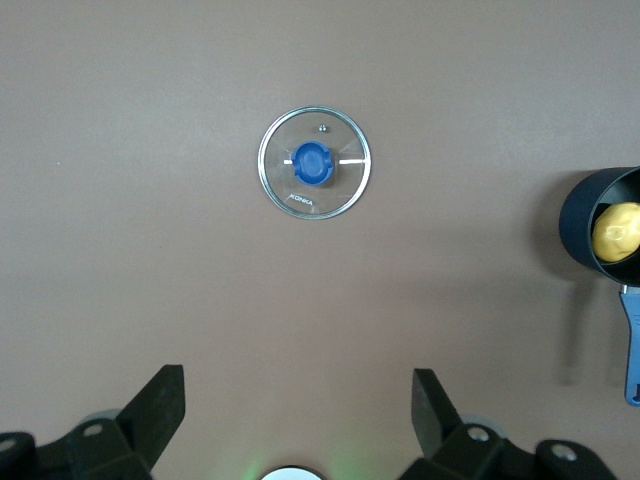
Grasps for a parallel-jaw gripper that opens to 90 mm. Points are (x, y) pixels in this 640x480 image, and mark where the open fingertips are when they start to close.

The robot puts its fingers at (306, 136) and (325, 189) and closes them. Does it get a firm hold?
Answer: Yes

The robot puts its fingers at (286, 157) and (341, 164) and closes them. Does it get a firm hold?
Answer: Yes

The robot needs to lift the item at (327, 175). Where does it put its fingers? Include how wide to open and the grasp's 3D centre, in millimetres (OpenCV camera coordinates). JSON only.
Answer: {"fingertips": [[302, 188], [325, 138]], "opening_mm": 80, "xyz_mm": [-14, -119, 575]}

